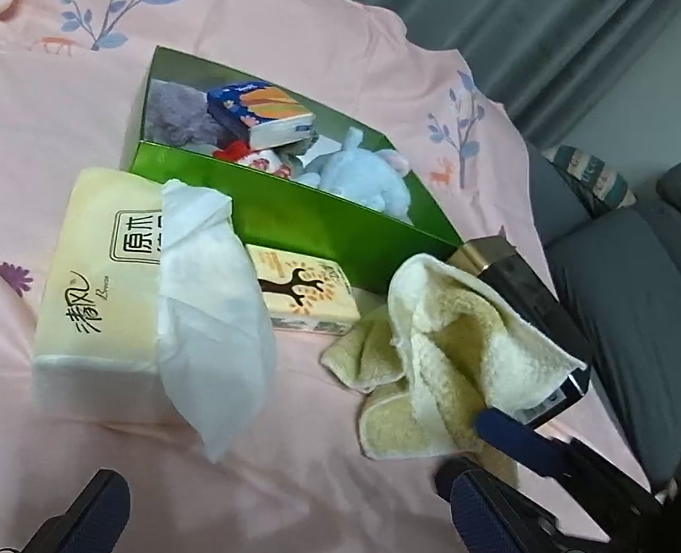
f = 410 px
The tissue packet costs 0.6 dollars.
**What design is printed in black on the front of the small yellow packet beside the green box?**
A tree

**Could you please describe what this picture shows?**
The picture shows a green box holding soft toys and a small packet, surrounded by tissue packs, a pale yellow towel and a dark box on a pink printed cloth, with parts of a gripper at the lower edge.

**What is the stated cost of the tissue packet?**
0.6 dollars

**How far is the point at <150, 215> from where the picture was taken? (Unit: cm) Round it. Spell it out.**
Seventeen centimetres

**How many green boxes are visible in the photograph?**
One green box

